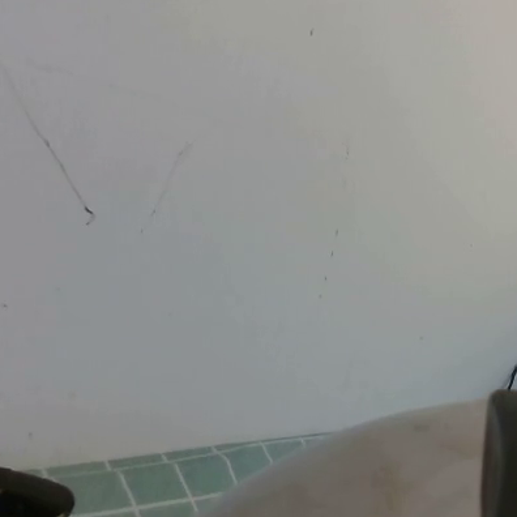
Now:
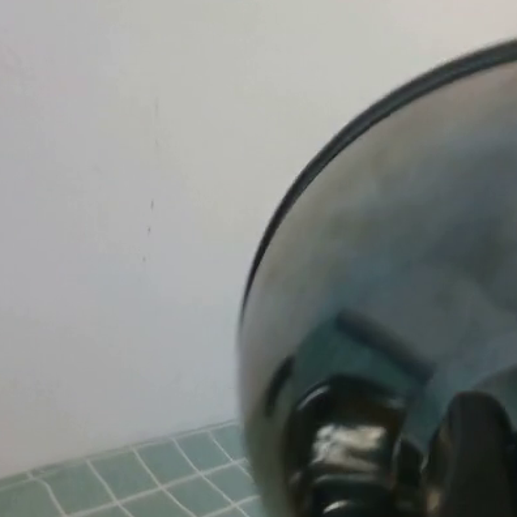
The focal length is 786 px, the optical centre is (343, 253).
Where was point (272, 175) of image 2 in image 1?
[445, 211]
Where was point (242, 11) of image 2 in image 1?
[428, 68]
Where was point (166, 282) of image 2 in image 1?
[343, 299]
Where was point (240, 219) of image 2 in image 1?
[413, 249]
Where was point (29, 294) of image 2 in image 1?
[230, 301]
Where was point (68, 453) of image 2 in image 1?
[249, 438]
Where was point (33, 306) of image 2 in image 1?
[232, 311]
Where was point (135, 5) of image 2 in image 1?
[336, 67]
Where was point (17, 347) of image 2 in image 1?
[217, 344]
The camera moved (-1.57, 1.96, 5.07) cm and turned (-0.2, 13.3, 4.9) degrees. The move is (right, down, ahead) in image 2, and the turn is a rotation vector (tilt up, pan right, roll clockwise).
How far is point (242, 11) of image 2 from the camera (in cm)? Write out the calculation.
Match in image 1: (428, 68)
Lens distortion: small
Without the rotation = (428, 68) rotated by (0.2, -13.3, -4.9) degrees = (229, 66)
Disparity in y = 66 - 11 = 55 px
Pixels from centre = 66 - 253 = -187 px
Depth = (focal length * move down - pixels from centre * move ahead) / disparity = (786 * 1.96 - (-187) * 5.07) / 55 = (1540.56 - (-948.09)) / 55 = 2488.65 / 55 = 45.2 cm
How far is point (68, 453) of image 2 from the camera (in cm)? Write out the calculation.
Match in image 1: (249, 438)
Lens distortion: small
Without the rotation = (249, 438) rotated by (0.2, -13.3, -4.9) degrees = (73, 461)
Disparity in y = 461 - 453 = 8 px, too small to triangulate
Depth by eye ~ 56.9 cm
